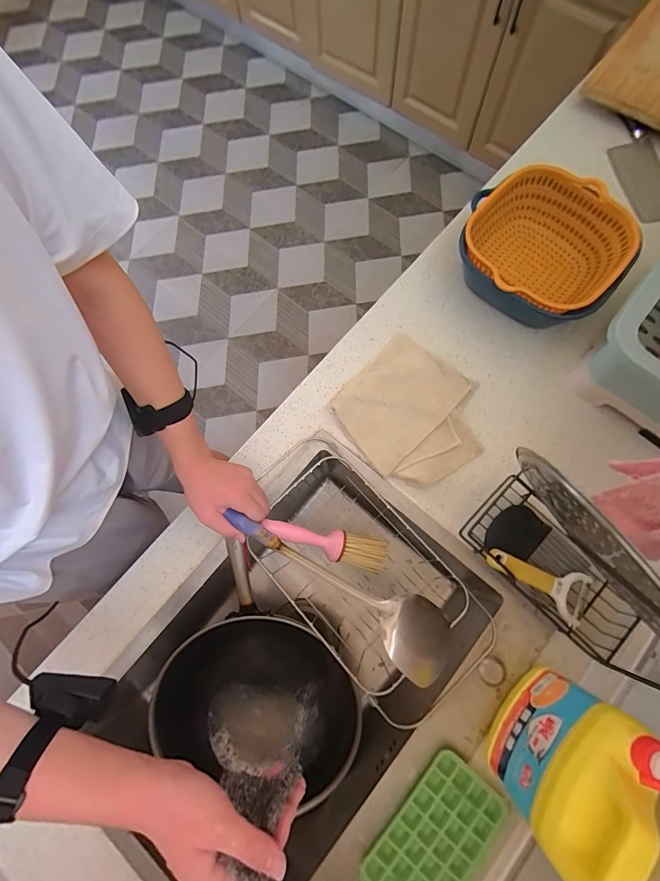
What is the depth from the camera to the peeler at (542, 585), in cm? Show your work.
Edges: (483, 553), (579, 626)
Actual span across the line of sight ≈ 16.1 cm
Apparent span = √((579 - 483)² + (626 - 553)²) = 121 px
Focal length ≈ 390 px
Depth = focal length × actual span / apparent span = 390 × 16.1 / 121 = 51.9 cm
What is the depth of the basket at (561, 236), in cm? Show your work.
Edges: (458, 246), (642, 246)
Actual span across the line of sight ≈ 30.4 cm
Apparent span = 642 - 458 = 184 px
Depth = focal length × actual span / apparent span = 390 × 30.4 / 184 = 64.4 cm
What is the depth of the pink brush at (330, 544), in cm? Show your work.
Edges: (261, 524), (388, 556)
Actual span across the line of sight ≈ 20.9 cm
Apparent span = √((388 - 261)² + (556 - 524)²) = 131 px
Depth = focal length × actual span / apparent span = 390 × 20.9 / 131 = 62.2 cm
